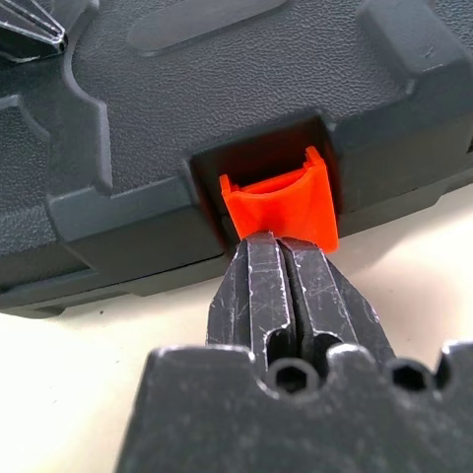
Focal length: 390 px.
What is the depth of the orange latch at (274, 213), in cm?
10.3
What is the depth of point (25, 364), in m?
0.15
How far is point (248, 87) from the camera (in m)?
0.10
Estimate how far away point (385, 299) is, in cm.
13.6
